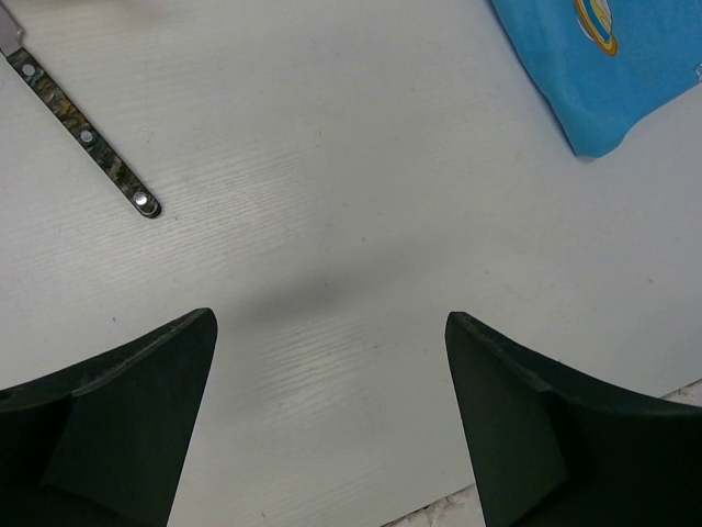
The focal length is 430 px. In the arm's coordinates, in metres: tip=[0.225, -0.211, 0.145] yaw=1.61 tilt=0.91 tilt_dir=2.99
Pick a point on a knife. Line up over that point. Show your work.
Knife: pixel (25, 65)
Where the gripper would land: (292, 297)
Error right in the image ≈ -0.150 m
Error up in the image ≈ 0.132 m
Image right, in the arm's axes = (cos(yaw), sin(yaw)) = (cos(1.61), sin(1.61)) = (-0.039, 0.999)
Image up, in the arm's axes = (-sin(yaw), cos(yaw)) = (-0.999, -0.039)
Move = error right * image right + error up * image up = -0.150 * (-0.039, 0.999) + 0.132 * (-0.999, -0.039) = (-0.126, -0.155) m
Goal = tip + move = (0.225, -0.211) + (-0.126, -0.155) = (0.099, -0.366) m
Distance to move = sqrt((-0.126)^2 + (-0.155)^2) = 0.200 m
Lined up to begin with (within 0.02 m)? 0.200 >= 0.02, so no
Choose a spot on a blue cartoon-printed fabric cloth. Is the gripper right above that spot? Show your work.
Blue cartoon-printed fabric cloth: pixel (608, 60)
Where the gripper would land: (292, 297)
Error right in the image ≈ 0.217 m
Error up in the image ≈ 0.166 m
Image right, in the arm's axes = (cos(yaw), sin(yaw)) = (cos(1.61), sin(1.61)) = (-0.039, 0.999)
Image up, in the arm's axes = (-sin(yaw), cos(yaw)) = (-0.999, -0.039)
Move = error right * image right + error up * image up = 0.217 * (-0.039, 0.999) + 0.166 * (-0.999, -0.039) = (-0.174, 0.210) m
Goal = tip + move = (0.225, -0.211) + (-0.174, 0.210) = (0.051, -0.001) m
Distance to move = sqrt((-0.174)^2 + 0.210^2) = 0.273 m
Lined up (within 0.02 m)? 0.273 >= 0.02, so no
